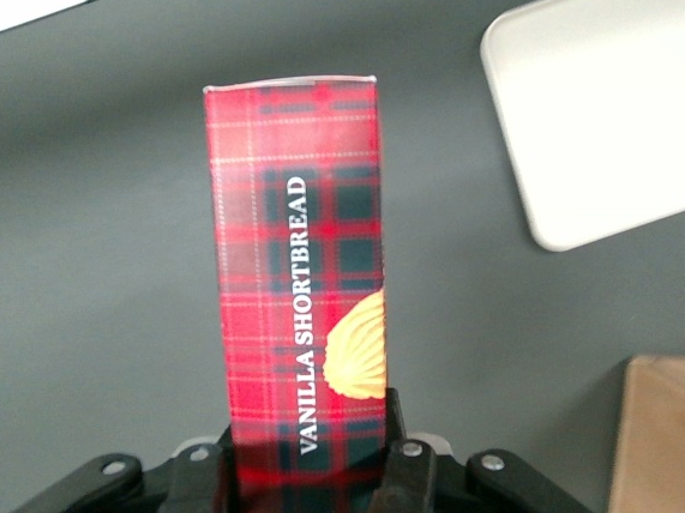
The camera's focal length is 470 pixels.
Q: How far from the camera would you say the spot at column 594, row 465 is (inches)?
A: Roughly 22.6 inches
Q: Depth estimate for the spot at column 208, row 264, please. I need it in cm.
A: Roughly 54.3 centimeters
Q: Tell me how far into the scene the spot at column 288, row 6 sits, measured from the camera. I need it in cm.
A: Roughly 49.8 centimeters
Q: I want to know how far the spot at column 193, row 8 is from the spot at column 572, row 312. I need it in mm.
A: Roughly 547 millimeters
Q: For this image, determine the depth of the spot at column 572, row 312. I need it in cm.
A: Roughly 54.4 centimeters
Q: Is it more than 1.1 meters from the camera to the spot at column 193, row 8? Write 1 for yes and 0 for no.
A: 0
